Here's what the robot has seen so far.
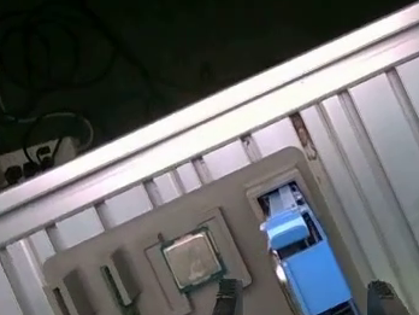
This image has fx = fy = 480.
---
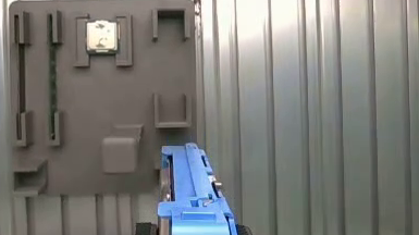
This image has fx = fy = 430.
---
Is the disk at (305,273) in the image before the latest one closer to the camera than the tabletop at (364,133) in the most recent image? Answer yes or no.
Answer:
Yes.
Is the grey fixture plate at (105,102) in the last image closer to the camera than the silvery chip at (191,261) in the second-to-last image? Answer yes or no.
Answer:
No.
